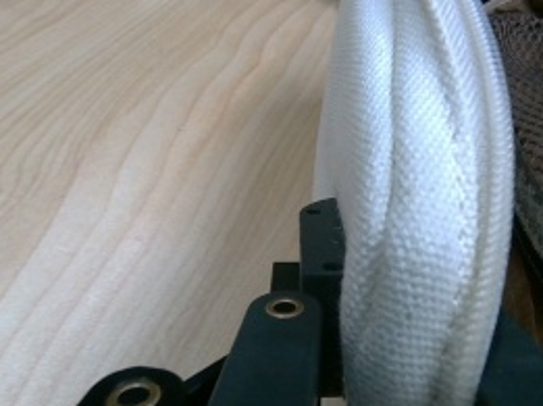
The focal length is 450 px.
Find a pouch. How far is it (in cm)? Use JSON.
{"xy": [417, 209], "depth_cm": 7.0}
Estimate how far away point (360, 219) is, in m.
0.074
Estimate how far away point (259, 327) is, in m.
0.074
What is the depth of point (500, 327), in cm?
7.4
